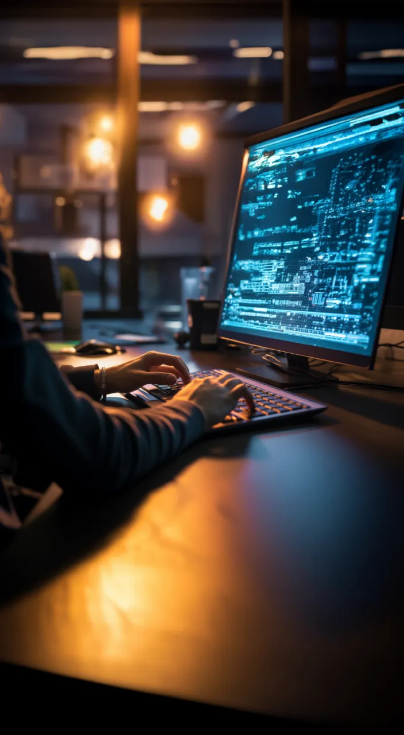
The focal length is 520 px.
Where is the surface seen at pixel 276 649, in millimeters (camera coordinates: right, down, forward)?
(45, 170, 316)

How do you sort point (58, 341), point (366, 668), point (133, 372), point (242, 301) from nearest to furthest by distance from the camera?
point (366, 668)
point (133, 372)
point (242, 301)
point (58, 341)

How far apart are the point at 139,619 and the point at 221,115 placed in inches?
287

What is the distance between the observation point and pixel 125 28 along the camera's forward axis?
3.37 m

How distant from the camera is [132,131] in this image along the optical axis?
3318mm

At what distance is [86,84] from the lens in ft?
19.0

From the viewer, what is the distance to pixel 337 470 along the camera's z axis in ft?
1.99

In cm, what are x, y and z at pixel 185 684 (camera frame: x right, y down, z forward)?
(-1, 18, 29)

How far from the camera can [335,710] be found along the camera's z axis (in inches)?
10.9

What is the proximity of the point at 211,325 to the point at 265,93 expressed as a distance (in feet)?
15.3

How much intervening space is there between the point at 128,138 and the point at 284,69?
50.6 inches

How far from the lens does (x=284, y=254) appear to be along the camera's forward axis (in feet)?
3.49

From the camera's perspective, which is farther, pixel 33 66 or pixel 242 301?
pixel 33 66

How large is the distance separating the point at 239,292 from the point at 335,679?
99cm

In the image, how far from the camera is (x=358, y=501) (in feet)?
1.71

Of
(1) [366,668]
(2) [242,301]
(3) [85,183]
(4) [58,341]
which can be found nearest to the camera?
(1) [366,668]

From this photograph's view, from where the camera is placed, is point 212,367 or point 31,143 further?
point 31,143

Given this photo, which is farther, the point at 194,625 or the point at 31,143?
the point at 31,143

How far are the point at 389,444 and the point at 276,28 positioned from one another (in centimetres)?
484

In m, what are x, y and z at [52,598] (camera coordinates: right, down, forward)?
(-0.10, 0.16, 0.36)

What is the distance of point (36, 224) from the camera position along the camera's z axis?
6695mm

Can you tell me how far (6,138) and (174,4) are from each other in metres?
3.85

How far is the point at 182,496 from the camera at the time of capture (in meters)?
0.53
